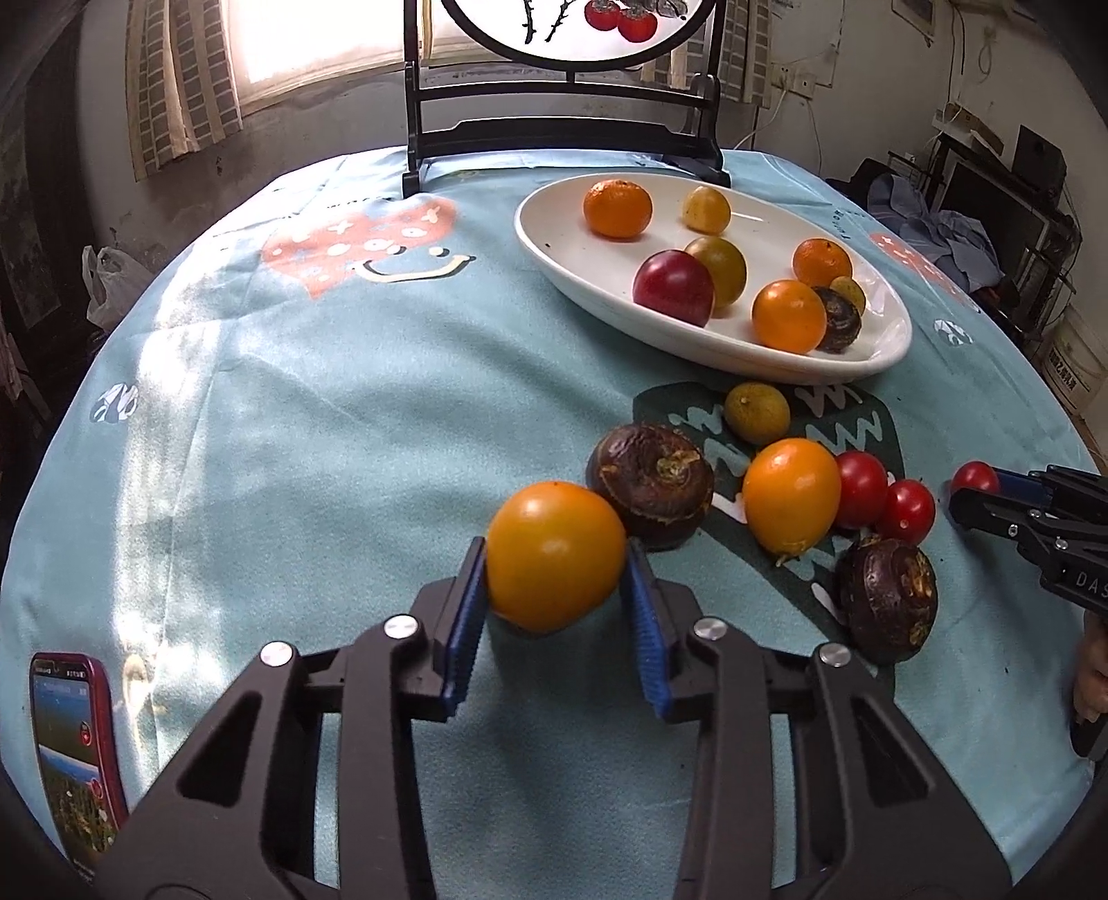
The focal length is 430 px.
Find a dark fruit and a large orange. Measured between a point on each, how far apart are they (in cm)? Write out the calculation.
Dark fruit: pixel (651, 473), depth ~ 12.9 cm
Large orange: pixel (555, 548), depth ~ 9.9 cm
Difference across the image ~ 3.4 cm
Depth difference = 12.9 - 9.9 = 3.0 cm
Total distance = sqrt(difference across the image**2 + depth difference**2) = sqrt(3.4**2 + 3.0**2) = 4.5 cm
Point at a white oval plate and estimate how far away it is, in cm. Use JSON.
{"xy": [597, 273], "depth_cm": 23.5}
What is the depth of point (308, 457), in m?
0.147
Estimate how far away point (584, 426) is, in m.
0.164
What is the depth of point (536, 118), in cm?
37.8
